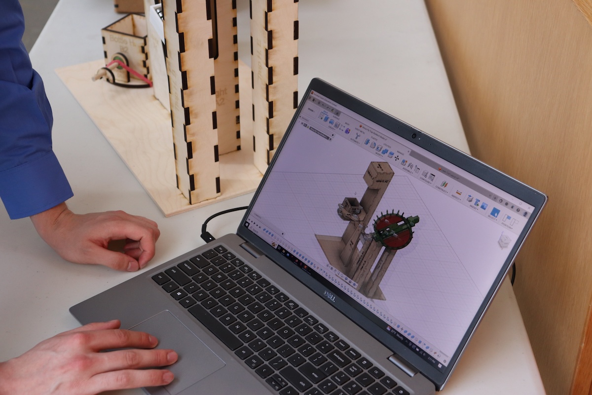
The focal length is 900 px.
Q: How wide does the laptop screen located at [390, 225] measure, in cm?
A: Around 32.1 cm
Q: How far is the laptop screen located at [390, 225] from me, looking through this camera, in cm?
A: Around 110.6 cm
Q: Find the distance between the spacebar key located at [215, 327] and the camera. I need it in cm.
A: Around 111.1 cm
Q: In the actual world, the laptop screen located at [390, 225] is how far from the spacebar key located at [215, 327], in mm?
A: Around 251 mm
